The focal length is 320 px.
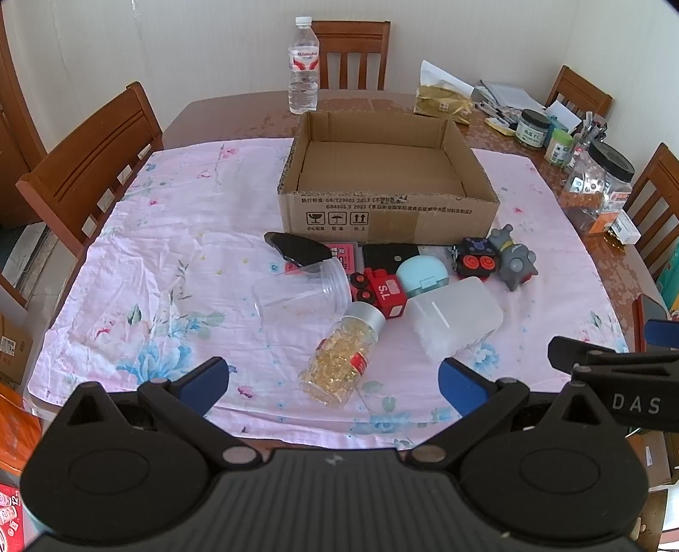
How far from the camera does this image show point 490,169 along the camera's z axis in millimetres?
520

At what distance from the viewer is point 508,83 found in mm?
1249

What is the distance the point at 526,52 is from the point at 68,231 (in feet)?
6.09

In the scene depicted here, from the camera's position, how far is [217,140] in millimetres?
566

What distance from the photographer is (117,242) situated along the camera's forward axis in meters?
0.38

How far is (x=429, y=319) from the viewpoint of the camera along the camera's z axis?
0.28m

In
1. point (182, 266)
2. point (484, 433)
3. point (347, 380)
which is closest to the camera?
point (484, 433)

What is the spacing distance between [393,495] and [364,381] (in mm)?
246

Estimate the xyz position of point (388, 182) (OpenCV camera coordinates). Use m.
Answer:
(0.071, -0.136, 0.452)

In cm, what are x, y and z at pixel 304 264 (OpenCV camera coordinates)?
(-3.7, -1.2, 34.1)

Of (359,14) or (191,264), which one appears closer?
(191,264)

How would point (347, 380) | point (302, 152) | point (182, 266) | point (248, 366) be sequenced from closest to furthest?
point (347, 380) < point (248, 366) < point (182, 266) < point (302, 152)

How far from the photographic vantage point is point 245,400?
0.27 metres

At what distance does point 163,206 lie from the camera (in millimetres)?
433

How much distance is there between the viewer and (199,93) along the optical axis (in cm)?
125.4

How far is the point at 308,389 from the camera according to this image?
0.848 ft

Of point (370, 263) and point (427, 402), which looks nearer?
point (427, 402)

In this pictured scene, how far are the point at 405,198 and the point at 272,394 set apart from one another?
23.7 centimetres

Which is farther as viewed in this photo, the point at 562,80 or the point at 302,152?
the point at 562,80

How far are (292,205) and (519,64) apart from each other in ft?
5.19

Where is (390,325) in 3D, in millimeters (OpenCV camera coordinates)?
(52, 50, 323)

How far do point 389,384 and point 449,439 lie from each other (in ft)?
0.76

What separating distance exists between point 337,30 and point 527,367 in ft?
4.44
